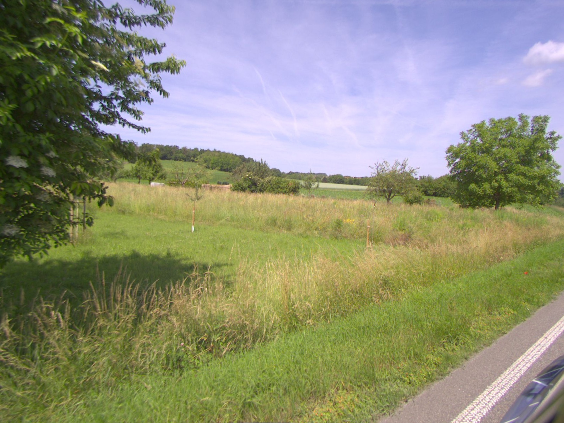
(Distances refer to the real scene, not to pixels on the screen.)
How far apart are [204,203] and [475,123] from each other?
28.1 meters

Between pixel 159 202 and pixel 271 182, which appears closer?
pixel 159 202

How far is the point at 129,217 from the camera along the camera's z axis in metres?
20.7

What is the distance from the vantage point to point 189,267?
10007mm

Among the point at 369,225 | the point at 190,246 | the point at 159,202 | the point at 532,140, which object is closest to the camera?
the point at 190,246

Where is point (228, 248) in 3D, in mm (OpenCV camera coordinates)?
(-1986, 1323, 12864)

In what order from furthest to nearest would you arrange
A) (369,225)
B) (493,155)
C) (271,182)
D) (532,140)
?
(271,182) > (493,155) > (532,140) > (369,225)

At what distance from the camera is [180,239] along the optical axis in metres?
14.4

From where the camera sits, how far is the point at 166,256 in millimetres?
11153

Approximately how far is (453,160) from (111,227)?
32.5m

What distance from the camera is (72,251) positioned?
1119 centimetres

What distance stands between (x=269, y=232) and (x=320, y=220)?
2.71m

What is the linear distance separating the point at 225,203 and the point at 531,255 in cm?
1813

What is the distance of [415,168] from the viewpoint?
38732mm

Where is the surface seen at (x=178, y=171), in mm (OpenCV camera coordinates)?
(-15061, -5583, 50024)

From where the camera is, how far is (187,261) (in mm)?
10867

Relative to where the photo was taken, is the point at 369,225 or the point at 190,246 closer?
the point at 190,246

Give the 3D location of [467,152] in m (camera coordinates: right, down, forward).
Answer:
(18.07, -5.61, 35.38)

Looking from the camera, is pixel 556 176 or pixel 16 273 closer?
pixel 16 273

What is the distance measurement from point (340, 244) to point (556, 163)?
29789mm

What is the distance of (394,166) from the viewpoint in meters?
40.5

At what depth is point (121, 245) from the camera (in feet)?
40.8

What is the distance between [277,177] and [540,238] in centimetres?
3832
